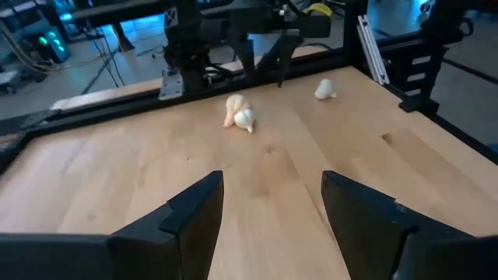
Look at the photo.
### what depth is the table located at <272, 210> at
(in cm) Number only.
30.4

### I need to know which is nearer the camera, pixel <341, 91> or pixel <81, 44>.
pixel <341, 91>

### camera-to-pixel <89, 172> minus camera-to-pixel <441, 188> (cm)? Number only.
11.8

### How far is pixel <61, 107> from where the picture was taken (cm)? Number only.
61.0

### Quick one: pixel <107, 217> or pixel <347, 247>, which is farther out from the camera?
pixel <107, 217>

